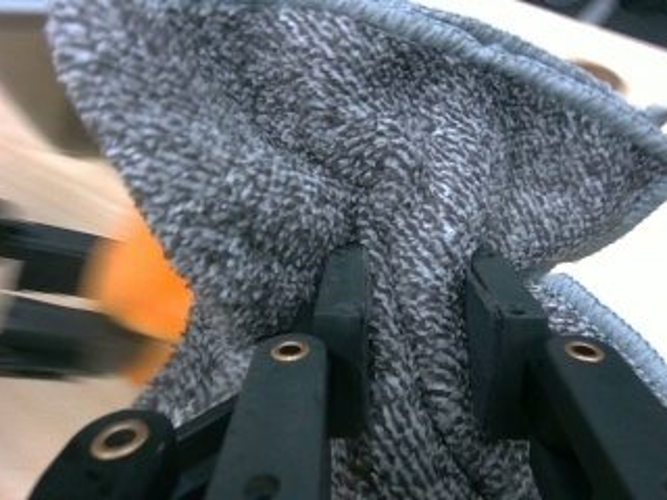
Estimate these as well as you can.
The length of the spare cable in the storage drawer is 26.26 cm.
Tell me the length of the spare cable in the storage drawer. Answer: The spare cable in the storage drawer is 26.26 cm long.
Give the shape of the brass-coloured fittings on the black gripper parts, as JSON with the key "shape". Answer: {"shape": "round"}
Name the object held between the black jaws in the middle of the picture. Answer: It is a fuzzy grey cloth with a stitched edge.
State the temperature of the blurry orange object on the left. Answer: I can't tell the temperature of the orange object from a photo.
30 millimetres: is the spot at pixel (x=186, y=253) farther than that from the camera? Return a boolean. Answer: True
